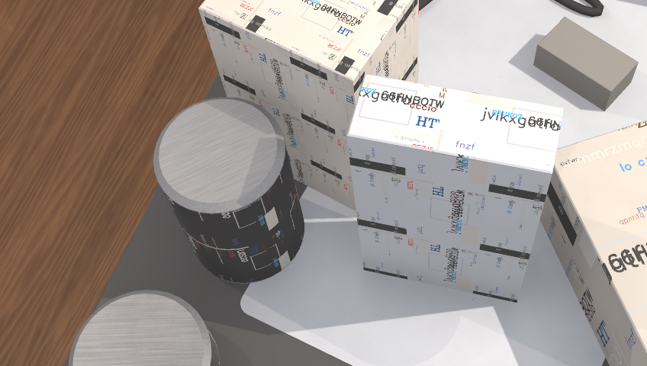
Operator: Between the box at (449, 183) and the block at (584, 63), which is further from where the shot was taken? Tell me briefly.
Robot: The block is farther.
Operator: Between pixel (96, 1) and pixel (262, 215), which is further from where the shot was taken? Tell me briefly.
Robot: Pixel (96, 1) is farther.
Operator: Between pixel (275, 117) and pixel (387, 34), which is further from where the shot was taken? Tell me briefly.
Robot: Pixel (275, 117) is farther.
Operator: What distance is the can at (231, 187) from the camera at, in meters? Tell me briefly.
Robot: Around 0.501 meters.
